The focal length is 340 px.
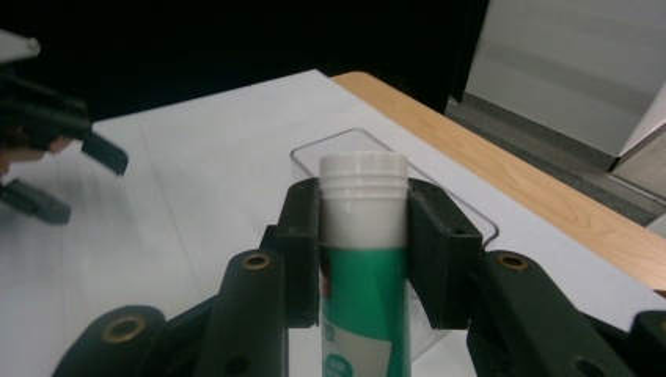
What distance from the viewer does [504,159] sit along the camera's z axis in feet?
1.422

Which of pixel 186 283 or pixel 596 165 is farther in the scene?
pixel 596 165

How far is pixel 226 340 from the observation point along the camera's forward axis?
0.166 ft

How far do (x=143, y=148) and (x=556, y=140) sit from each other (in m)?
1.679

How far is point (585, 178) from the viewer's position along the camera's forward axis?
140.8cm

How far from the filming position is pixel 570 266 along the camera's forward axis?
0.929 feet

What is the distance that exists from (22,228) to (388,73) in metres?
1.328

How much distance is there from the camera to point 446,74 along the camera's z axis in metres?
1.486

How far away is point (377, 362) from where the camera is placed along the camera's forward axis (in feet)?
0.282

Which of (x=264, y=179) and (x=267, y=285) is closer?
(x=267, y=285)

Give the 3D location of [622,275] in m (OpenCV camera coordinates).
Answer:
(0.237, 0.072, 0.276)

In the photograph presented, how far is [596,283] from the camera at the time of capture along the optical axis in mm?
271

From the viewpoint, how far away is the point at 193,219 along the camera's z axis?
0.328 m

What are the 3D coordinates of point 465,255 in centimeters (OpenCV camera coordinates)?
(2.8, 1.4, 7.2)

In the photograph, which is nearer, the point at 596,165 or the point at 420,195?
the point at 420,195

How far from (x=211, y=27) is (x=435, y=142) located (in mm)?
669

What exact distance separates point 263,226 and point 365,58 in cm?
109.2

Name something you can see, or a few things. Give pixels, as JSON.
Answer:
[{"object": "clear box", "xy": [472, 215]}]
